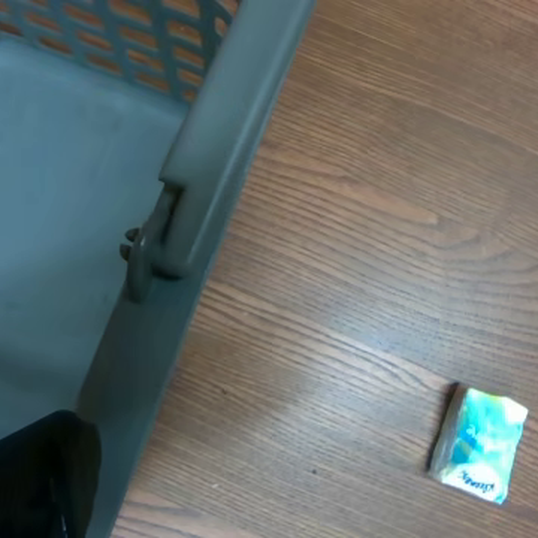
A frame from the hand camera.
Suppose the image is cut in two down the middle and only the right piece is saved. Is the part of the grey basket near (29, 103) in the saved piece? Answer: no
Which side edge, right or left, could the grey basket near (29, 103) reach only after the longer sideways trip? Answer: right
